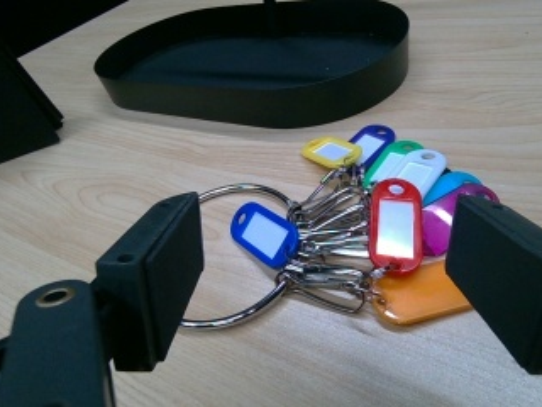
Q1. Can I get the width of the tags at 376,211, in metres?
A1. 0.02 m

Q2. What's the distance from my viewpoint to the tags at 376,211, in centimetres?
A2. 16 cm

